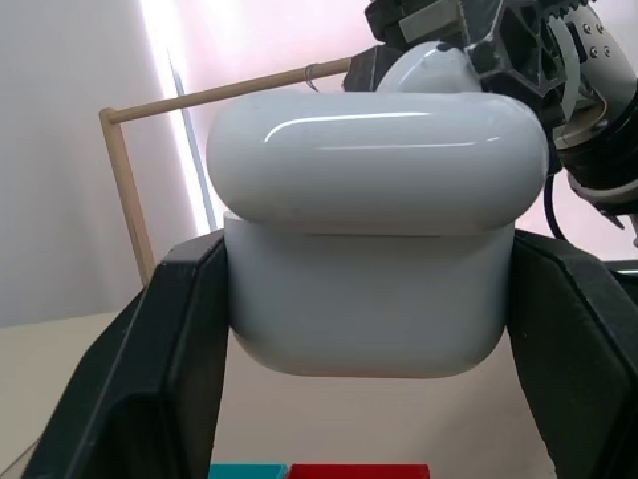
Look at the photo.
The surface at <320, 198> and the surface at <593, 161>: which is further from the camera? The surface at <593, 161>
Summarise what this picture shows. A glossy white rounded case is held between two dark gripper fingers above a pale surface, with a wooden frame and part of a robot arm behind it.
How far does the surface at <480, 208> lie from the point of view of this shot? ~7.6 centimetres
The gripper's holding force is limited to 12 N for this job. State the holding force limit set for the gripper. 12 N
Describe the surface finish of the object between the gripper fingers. Smooth and glossy, with bright reflections
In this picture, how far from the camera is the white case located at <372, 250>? ~8.6 centimetres
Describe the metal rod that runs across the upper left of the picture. The rod across the upper left looks like pale wood, not metal.
